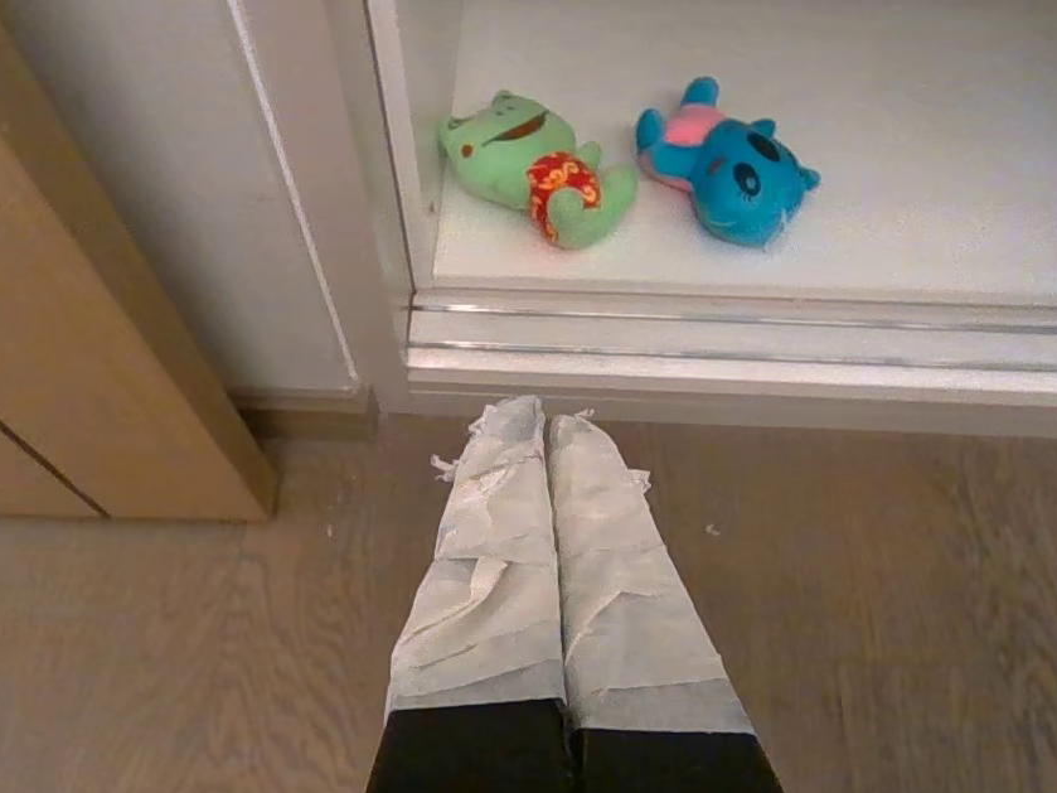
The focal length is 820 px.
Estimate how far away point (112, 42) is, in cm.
43.9
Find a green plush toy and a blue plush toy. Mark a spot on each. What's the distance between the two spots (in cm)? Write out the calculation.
Green plush toy: at (523, 165), depth ~ 75.7 cm
Blue plush toy: at (713, 155), depth ~ 73.6 cm
Offset across the image ~ 17.0 cm
Depth offset = 75.7 - 73.6 = 2.1 cm
Distance = sqrt(offset across the image**2 + depth offset**2) = sqrt(17.0**2 + 2.1**2) = 17.1 cm
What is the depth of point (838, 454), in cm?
78.1
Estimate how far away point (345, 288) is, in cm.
64.0
